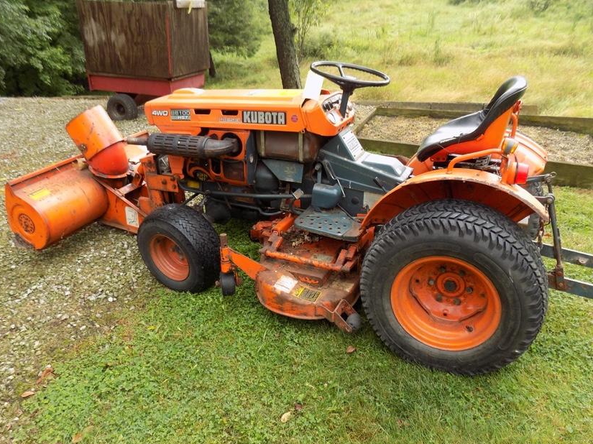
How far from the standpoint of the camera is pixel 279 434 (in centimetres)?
219

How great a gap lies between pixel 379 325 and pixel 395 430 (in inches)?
21.9

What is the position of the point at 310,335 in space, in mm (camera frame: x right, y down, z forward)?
(87, 717, 2761)

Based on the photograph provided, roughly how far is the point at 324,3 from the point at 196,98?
332 inches

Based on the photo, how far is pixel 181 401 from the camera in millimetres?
2372

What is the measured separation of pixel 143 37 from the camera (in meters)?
7.45

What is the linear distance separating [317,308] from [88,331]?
156 centimetres

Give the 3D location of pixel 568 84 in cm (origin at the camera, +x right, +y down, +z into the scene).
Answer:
(512, -258, 835)

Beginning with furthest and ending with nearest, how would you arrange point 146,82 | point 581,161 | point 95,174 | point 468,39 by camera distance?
point 468,39 > point 146,82 > point 581,161 > point 95,174

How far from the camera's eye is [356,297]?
2.76 meters

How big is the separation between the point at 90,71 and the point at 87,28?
71 cm

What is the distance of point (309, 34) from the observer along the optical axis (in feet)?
51.5

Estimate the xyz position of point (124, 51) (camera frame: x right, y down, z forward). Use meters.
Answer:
(-2.95, -2.93, 7.67)

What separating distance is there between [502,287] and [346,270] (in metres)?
0.91

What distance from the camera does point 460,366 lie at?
2350 millimetres

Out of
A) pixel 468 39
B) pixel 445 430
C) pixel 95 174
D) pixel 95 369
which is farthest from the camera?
pixel 468 39

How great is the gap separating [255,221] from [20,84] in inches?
477

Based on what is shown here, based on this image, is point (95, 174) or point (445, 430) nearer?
point (445, 430)

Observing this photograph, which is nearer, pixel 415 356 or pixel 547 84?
pixel 415 356

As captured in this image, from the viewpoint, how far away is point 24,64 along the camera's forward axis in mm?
11861

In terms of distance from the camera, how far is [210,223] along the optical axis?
3151 mm

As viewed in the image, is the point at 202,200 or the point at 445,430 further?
the point at 202,200

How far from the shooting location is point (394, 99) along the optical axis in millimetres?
8680
